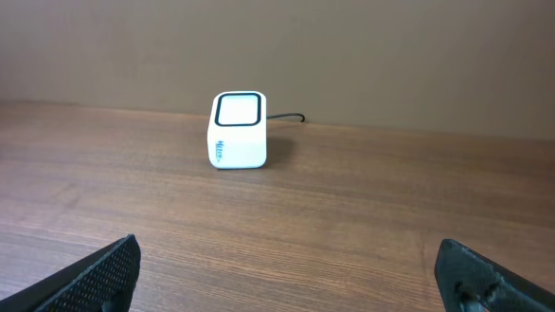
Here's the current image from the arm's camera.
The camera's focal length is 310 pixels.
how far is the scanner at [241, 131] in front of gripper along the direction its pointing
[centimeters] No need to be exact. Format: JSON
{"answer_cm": 35}
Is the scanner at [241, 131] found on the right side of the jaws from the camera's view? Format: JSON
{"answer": false}
